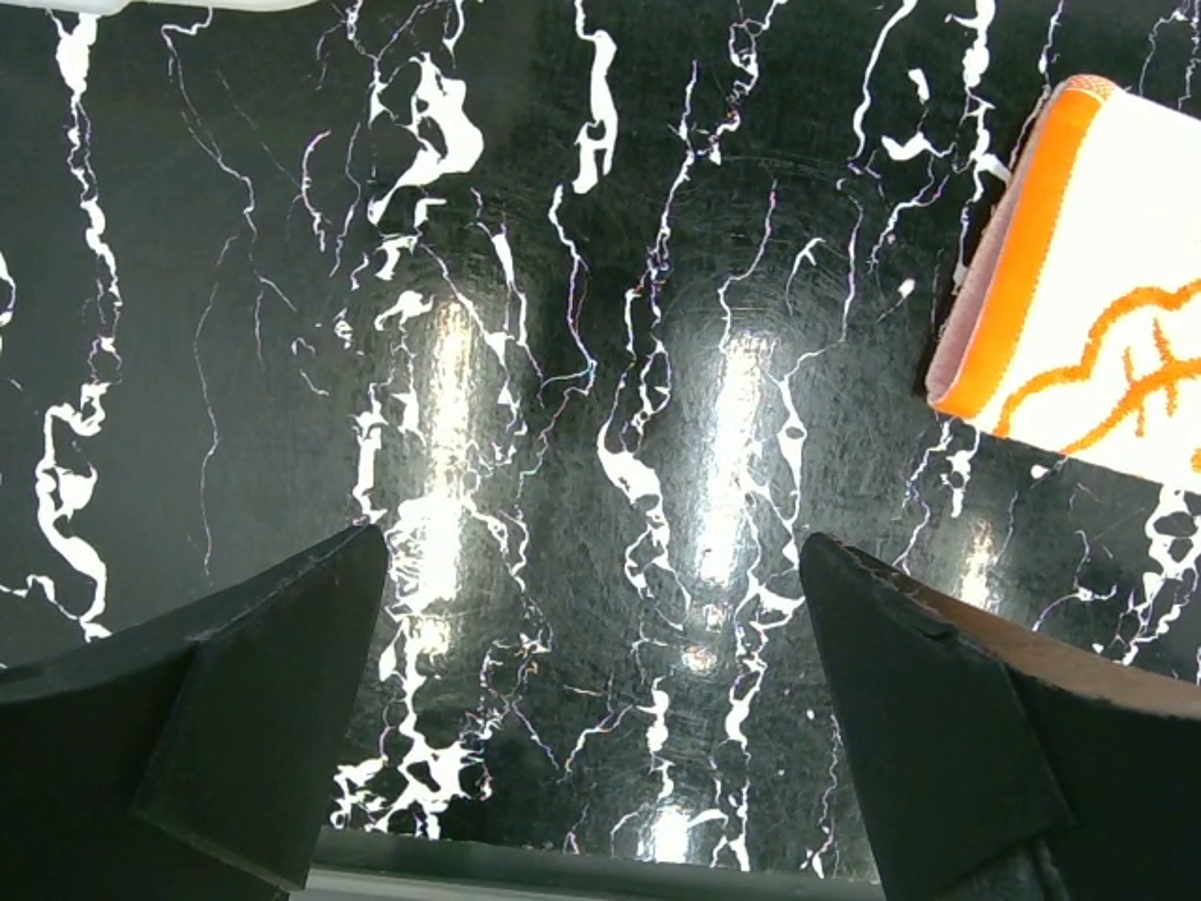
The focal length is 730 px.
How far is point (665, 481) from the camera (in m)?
0.281
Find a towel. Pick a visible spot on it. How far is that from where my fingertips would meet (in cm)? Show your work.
Where the fingertips would meet: at (593, 552), depth: about 14.9 cm
Towel: at (1070, 346), depth: about 25.1 cm
Forward = object depth - fingertip depth = 25.1 - 14.9 = 10.2 cm
Right of the fingertips: about 16.4 cm
Down from the fingertips: about -5.8 cm
Straight-line distance = sqrt(forward^2 + right^2 + down^2) = sqrt(10.2^2 + 16.4^2 + (-5.8)^2) = 20.2 cm
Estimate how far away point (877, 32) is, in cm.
24.4
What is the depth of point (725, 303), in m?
0.265
